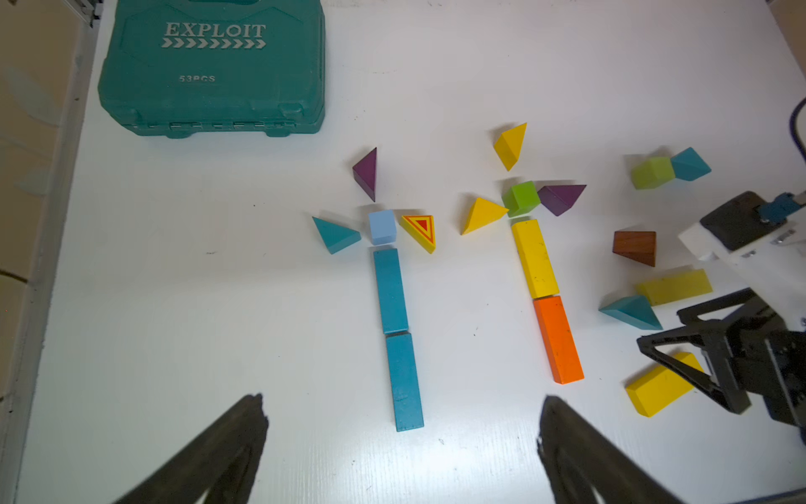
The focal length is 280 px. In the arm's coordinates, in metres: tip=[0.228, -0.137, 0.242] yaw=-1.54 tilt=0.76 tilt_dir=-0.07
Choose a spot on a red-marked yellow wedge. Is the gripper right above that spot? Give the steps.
Red-marked yellow wedge: at (420, 232)
Going straight down, the gripper lands at: (382, 362)
Gap right in the picture: about 0.041 m
Gap up in the picture: about 0.135 m
Picture right, in the arm's axes = (cos(yaw), sin(yaw)) = (cos(-1.54), sin(-1.54)) = (0.031, -1.000)
Picture up, in the arm's axes = (-sin(yaw), cos(yaw)) = (1.000, 0.031)
Move = gap right * picture right + gap up * picture up = 0.041 * (0.031, -1.000) + 0.135 * (1.000, 0.031) = (0.136, -0.037) m
Goal = tip + move = (0.228, -0.137) + (0.136, -0.037) = (0.364, -0.174) m
Distance to move = sqrt(0.136^2 + (-0.037)^2) = 0.141 m
Lined up (within 0.02 m)? 0.141 >= 0.02, so no
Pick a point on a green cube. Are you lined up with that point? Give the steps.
Green cube: at (521, 198)
Going straight down, the gripper lands at: (382, 362)
Gap right in the picture: about 0.166 m
Gap up in the picture: about 0.178 m
Picture right, in the arm's axes = (cos(yaw), sin(yaw)) = (cos(-1.54), sin(-1.54)) = (0.031, -1.000)
Picture up, in the arm's axes = (-sin(yaw), cos(yaw)) = (1.000, 0.031)
Move = gap right * picture right + gap up * picture up = 0.166 * (0.031, -1.000) + 0.178 * (1.000, 0.031) = (0.183, -0.160) m
Goal = tip + move = (0.228, -0.137) + (0.183, -0.160) = (0.411, -0.297) m
Distance to move = sqrt(0.183^2 + (-0.160)^2) = 0.243 m
Lined up (within 0.02 m)? 0.243 >= 0.02, so no
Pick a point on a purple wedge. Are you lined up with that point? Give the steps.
Purple wedge: at (366, 173)
Going straight down, the gripper lands at: (382, 362)
Gap right in the picture: about -0.025 m
Gap up in the picture: about 0.203 m
Picture right, in the arm's axes = (cos(yaw), sin(yaw)) = (cos(-1.54), sin(-1.54)) = (0.031, -1.000)
Picture up, in the arm's axes = (-sin(yaw), cos(yaw)) = (1.000, 0.031)
Move = gap right * picture right + gap up * picture up = -0.025 * (0.031, -1.000) + 0.203 * (1.000, 0.031) = (0.202, 0.031) m
Goal = tip + move = (0.228, -0.137) + (0.202, 0.031) = (0.430, -0.106) m
Distance to move = sqrt(0.202^2 + 0.031^2) = 0.204 m
Lined up (within 0.02 m)? 0.204 >= 0.02, so no
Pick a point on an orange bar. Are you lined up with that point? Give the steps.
Orange bar: at (559, 341)
Going straight down, the gripper lands at: (382, 362)
Gap right in the picture: about 0.202 m
Gap up in the picture: about 0.021 m
Picture right, in the arm's axes = (cos(yaw), sin(yaw)) = (cos(-1.54), sin(-1.54)) = (0.031, -1.000)
Picture up, in the arm's axes = (-sin(yaw), cos(yaw)) = (1.000, 0.031)
Move = gap right * picture right + gap up * picture up = 0.202 * (0.031, -1.000) + 0.021 * (1.000, 0.031) = (0.027, -0.201) m
Goal = tip + move = (0.228, -0.137) + (0.027, -0.201) = (0.255, -0.338) m
Distance to move = sqrt(0.027^2 + (-0.201)^2) = 0.203 m
Lined up (within 0.02 m)? 0.203 >= 0.02, so no
